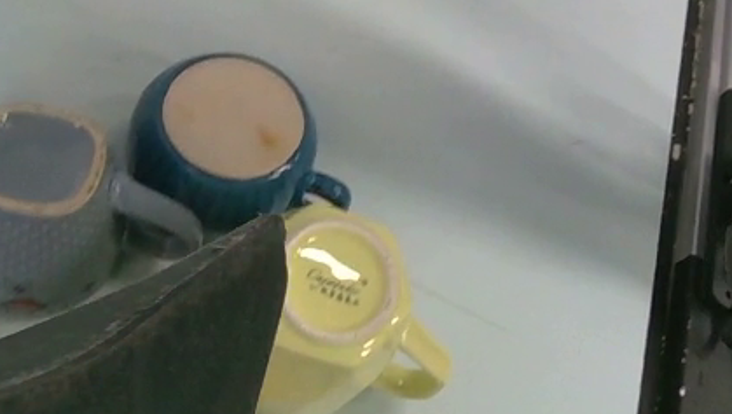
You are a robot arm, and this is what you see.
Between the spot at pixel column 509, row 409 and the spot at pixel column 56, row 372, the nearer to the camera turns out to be the spot at pixel column 56, row 372.
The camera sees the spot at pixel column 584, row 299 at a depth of 45.6 centimetres.
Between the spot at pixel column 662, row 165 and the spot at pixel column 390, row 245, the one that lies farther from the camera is the spot at pixel column 662, row 165.
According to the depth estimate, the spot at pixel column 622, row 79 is 54.5 centimetres from the camera.
